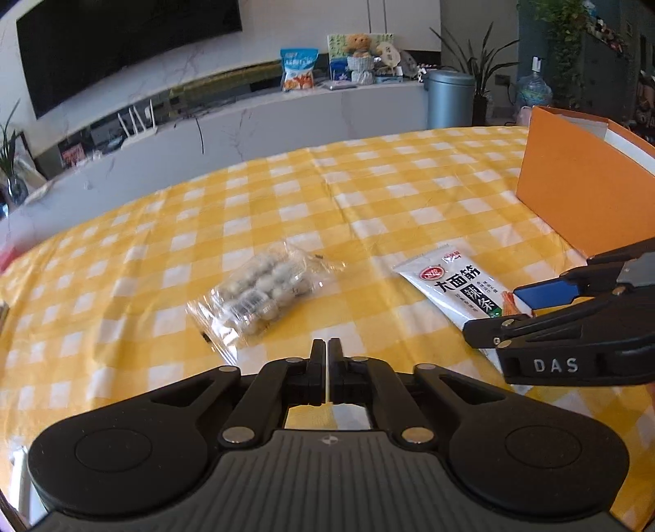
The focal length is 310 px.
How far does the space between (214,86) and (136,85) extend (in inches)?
16.86

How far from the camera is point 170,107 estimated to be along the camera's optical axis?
124.3cm

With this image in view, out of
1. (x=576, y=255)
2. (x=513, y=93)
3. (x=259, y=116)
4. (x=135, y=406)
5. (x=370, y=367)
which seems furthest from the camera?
(x=513, y=93)

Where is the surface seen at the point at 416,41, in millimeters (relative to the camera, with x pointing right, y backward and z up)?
(516, -1353, 1369)

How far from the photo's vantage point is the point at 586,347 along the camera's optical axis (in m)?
0.07

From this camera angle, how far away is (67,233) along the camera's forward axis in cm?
37.4

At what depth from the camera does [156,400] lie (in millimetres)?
71

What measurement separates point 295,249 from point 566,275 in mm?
215

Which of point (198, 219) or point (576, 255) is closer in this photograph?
point (576, 255)

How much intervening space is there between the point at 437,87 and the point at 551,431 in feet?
5.19

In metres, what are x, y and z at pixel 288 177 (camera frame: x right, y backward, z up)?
(-0.052, -0.378, 0.126)

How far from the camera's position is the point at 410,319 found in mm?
206

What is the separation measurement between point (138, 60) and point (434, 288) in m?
1.60

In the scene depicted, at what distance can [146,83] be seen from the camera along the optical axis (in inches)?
44.13

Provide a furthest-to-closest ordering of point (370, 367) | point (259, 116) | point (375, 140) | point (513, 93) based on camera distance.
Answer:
point (513, 93) > point (259, 116) > point (375, 140) > point (370, 367)

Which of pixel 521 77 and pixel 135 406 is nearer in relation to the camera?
pixel 135 406

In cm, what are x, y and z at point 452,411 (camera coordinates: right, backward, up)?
(3.1, -6.7, -3.4)

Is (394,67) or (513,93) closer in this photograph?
(394,67)

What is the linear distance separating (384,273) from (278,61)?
61.06 inches

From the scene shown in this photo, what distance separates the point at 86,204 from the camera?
3.853ft

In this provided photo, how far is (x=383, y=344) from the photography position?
7.66 inches

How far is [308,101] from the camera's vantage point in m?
1.26

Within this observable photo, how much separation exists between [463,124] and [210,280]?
153.6 centimetres
